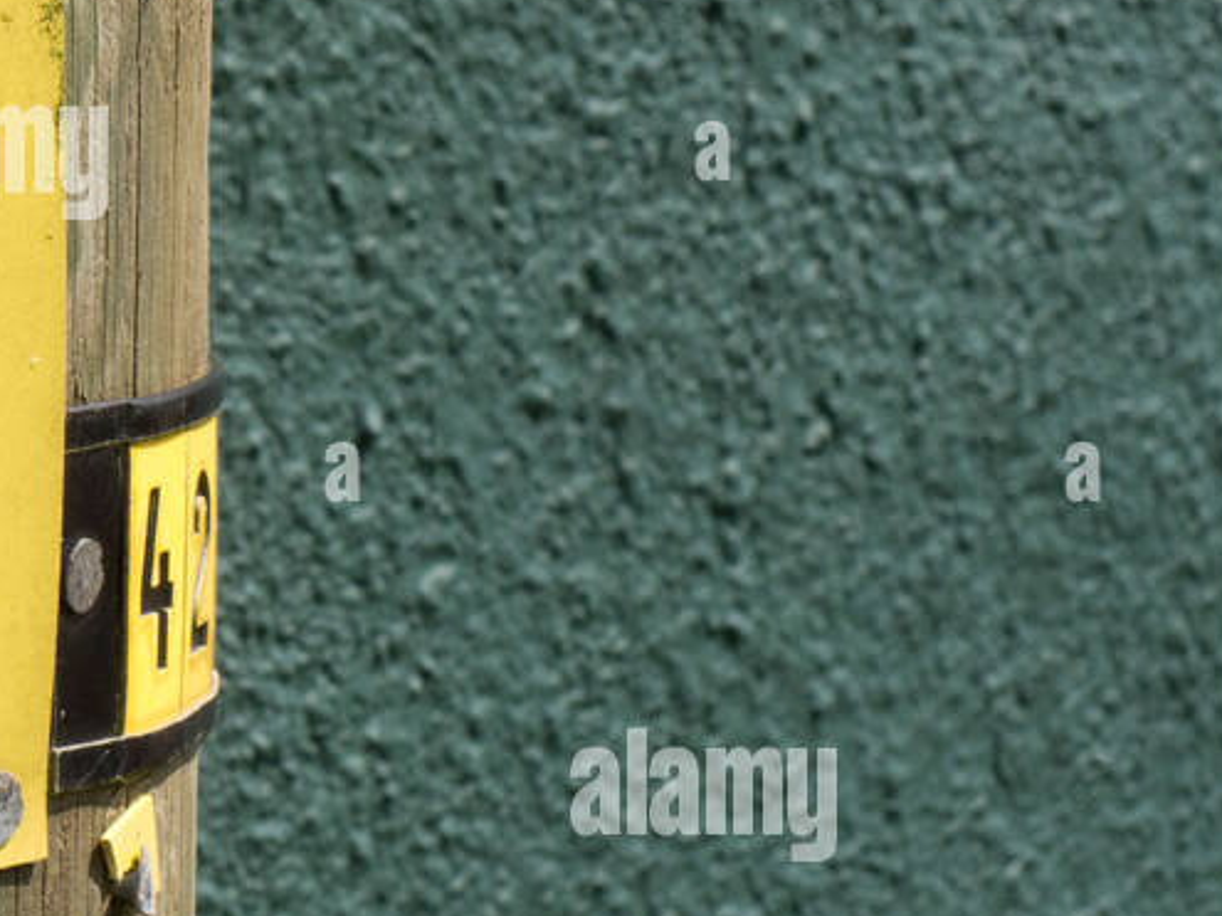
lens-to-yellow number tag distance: 0.658 m
